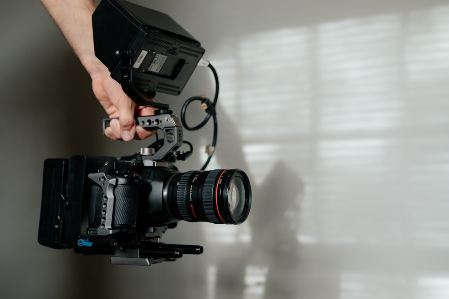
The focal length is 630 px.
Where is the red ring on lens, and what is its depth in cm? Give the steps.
Location: (217, 196)
Edge pixels: (221, 221), (223, 170)
Size in pixels = sqrt((223 - 221)^2 + (221 - 170)^2) = 51 px
Real size ≈ 7.7 cm
Depth = focal length * real size / size in pixels = 630 * 7.7 / 51 = 95.1 cm
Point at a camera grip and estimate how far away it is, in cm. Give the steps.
Location: (125, 206)
Edge pixels: (123, 228), (128, 184)
Size in pixels = sqrt((128 - 123)^2 + (228 - 184)^2) = 44 px
Real size ≈ 6.7 cm
Depth = focal length * real size / size in pixels = 630 * 6.7 / 44 = 95.9 cm
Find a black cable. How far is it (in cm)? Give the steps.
Location: (208, 116)
Edge pixels: (201, 170), (209, 63)
Size in pixels = sqrt((209 - 201)^2 + (170 - 63)^2) = 107 px
Real size ≈ 20.9 cm
Depth = focal length * real size / size in pixels = 630 * 20.9 / 107 = 123.1 cm
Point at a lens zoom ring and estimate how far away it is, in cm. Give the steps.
Location: (210, 196)
Edge pixels: (209, 221), (212, 170)
Size in pixels = sqrt((212 - 209)^2 + (221 - 170)^2) = 51 px
Real size ≈ 7.8 cm
Depth = focal length * real size / size in pixels = 630 * 7.8 / 51 = 96.4 cm
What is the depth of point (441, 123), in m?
1.178
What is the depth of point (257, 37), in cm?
137.6
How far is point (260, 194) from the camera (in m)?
1.351
